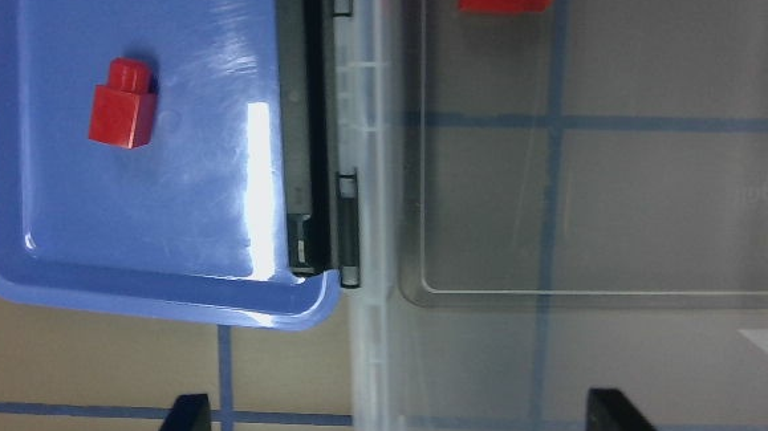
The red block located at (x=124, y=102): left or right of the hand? left
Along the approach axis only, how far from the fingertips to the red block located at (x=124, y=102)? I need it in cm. 26.0 centimetres
